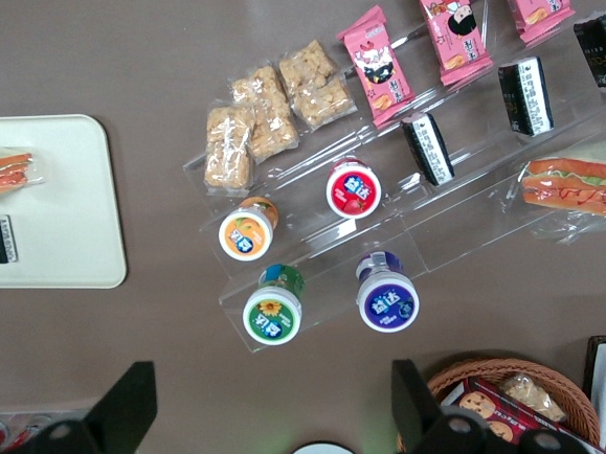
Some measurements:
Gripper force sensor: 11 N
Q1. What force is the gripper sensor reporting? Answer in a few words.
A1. 11 N

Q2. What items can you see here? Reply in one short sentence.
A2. There are pink snack packets, small round tubs, black-and-white packs, wrapped crispy snacks, sandwiches, a clear tray, a white tray and a wicker basket.

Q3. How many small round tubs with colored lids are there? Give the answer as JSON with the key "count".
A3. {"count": 4}

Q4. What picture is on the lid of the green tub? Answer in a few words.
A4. A yellow flower

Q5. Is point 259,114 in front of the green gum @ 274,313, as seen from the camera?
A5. No.

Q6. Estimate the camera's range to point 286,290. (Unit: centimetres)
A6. 38.7

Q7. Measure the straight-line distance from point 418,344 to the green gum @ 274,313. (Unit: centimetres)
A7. 34.4

